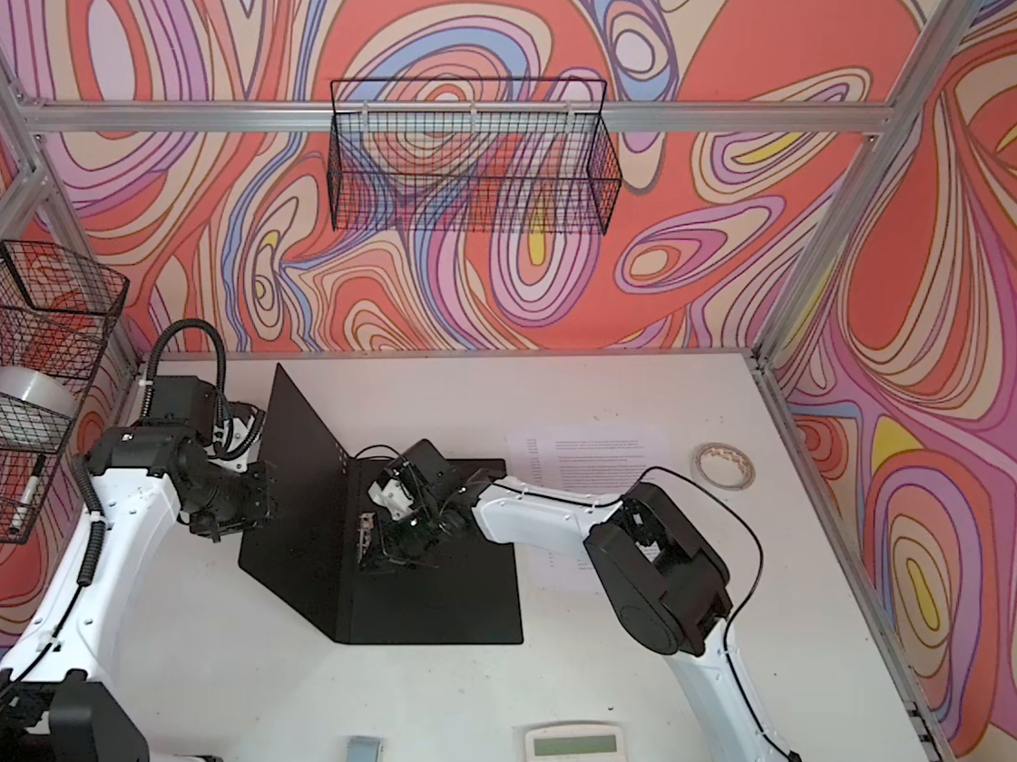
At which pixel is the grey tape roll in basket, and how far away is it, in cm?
(16, 401), 70.6 cm
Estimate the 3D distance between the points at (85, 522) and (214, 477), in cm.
17.1
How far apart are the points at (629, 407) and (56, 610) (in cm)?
95.4
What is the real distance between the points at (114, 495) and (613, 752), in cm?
62.6
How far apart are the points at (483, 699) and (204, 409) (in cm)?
50.5
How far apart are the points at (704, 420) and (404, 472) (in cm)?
60.8
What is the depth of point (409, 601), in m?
0.93
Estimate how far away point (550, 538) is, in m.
0.67
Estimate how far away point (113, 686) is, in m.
0.45
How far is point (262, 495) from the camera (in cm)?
71.2
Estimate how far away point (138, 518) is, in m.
0.51
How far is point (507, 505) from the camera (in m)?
0.71
